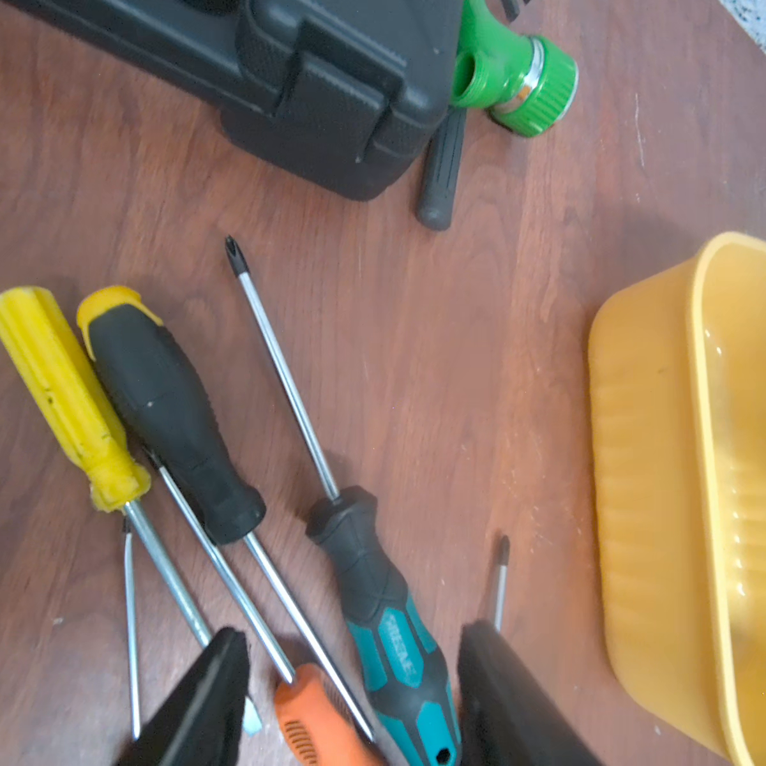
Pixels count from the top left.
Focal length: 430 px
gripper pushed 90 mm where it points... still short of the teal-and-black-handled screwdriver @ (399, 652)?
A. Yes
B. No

B. No

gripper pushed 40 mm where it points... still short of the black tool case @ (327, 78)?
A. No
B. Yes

B. Yes

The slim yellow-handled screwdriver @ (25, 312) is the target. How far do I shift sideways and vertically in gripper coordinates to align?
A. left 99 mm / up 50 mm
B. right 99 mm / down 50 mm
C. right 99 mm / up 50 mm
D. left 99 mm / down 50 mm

A. left 99 mm / up 50 mm

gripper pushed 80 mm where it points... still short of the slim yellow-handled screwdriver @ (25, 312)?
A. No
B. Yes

A. No

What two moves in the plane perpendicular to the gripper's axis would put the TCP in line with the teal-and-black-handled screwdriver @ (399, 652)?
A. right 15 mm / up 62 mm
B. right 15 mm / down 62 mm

B. right 15 mm / down 62 mm

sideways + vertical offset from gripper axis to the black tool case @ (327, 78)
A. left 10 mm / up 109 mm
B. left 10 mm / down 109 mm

A. left 10 mm / up 109 mm

